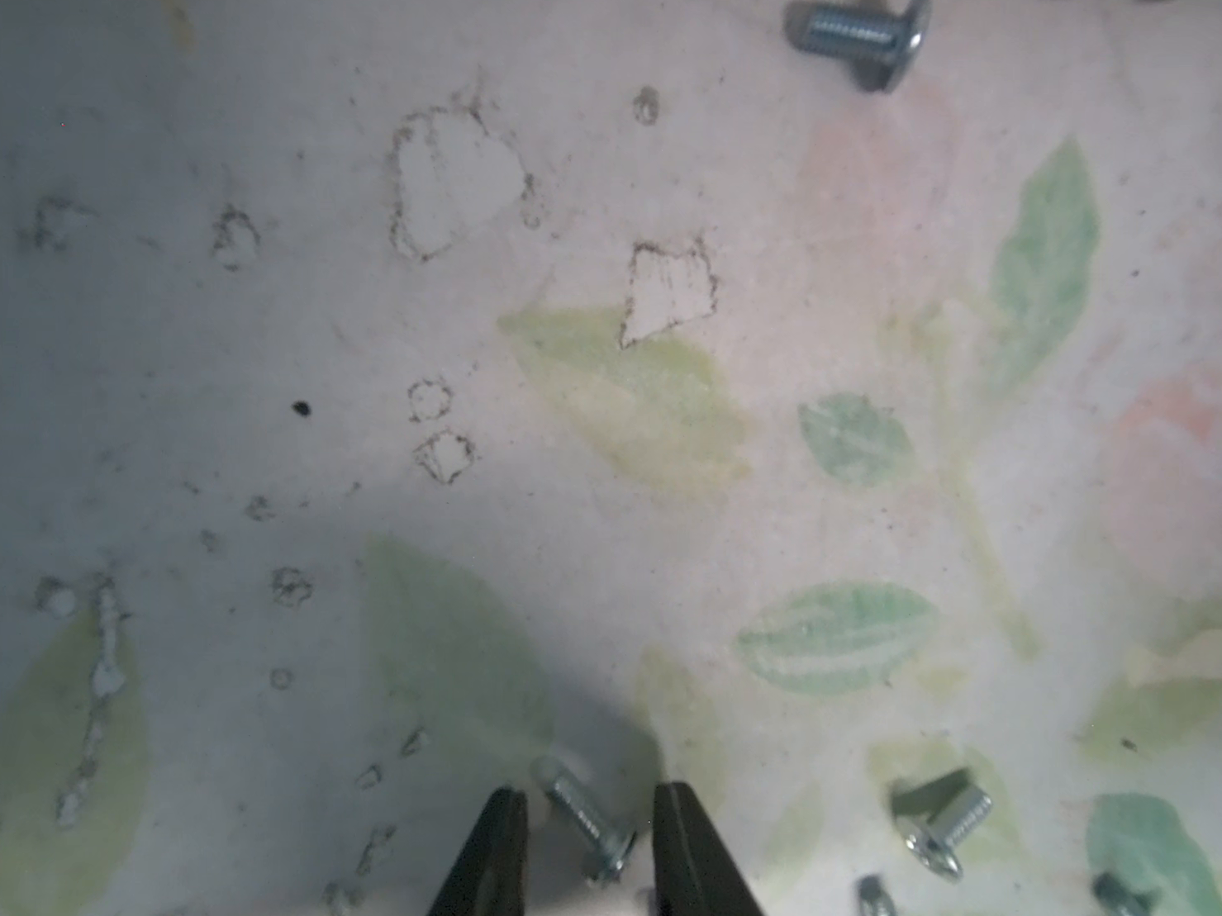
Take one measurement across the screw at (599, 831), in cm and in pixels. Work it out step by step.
Real size ≈ 2.1 cm
Edges: (565, 767), (621, 872)
Apparent size = √((621 − 565)² + (872 − 767)²) = 119 px
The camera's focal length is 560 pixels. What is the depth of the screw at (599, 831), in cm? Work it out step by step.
Depth = focal length × real size / apparent size = 560 × 2.1 / 119 = 9.9 cm
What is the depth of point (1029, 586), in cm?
10.1
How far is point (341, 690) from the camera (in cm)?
9.1
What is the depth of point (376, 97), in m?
0.079
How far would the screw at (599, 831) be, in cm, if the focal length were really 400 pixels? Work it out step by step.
Depth = focal length × real size / apparent size = 400 × 2.1 / 119 = 7.1 cm
